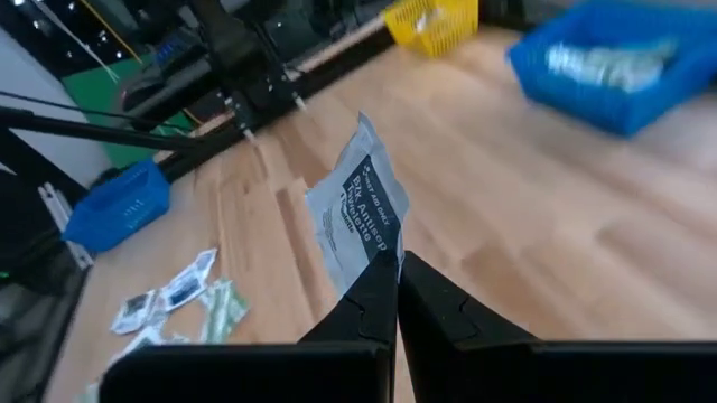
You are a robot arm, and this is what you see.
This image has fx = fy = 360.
Depth reading at the point at (453, 361)? Answer in a sentence.
Answer:
The point at (453, 361) lies at roughly 2.2 inches from the camera.
Depth reading at the point at (418, 169)? Answer in a sentence.
Answer:
The point at (418, 169) lies at roughly 15.8 inches from the camera.
Depth reading at the point at (63, 68)? Answer in a sentence.
Answer:
The point at (63, 68) lies at roughly 117.9 inches from the camera.
Depth reading at the point at (542, 168)? Answer in a sentence.
Answer:
The point at (542, 168) lies at roughly 13.0 inches from the camera.
Depth reading at the point at (449, 262)? Answer in a sentence.
Answer:
The point at (449, 262) lies at roughly 11.9 inches from the camera.
Depth reading at the point at (207, 251)? Answer in a sentence.
Answer:
The point at (207, 251) lies at roughly 18.1 inches from the camera.
Could you estimate how far the point at (523, 94) is from the camera? Answer in a sentence.
Answer:
Judging by eye, the point at (523, 94) is 16.2 inches from the camera.
Not the pixel distance, the real one: how far is the point at (418, 169) from the point at (523, 94)? Answer in a sentence.
Answer:
The distance from the point at (418, 169) to the point at (523, 94) is 5.9 inches.
